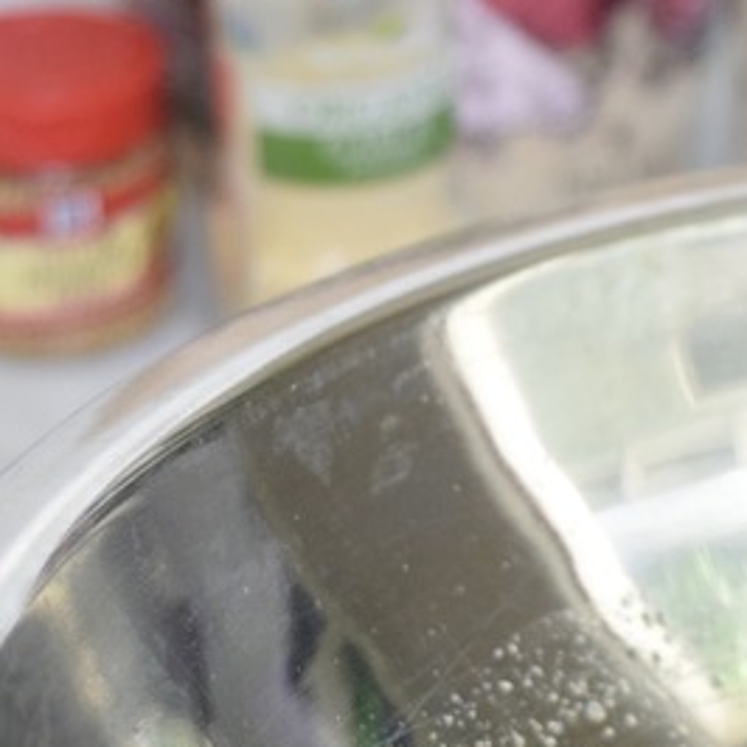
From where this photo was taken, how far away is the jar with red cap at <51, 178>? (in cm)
92.3
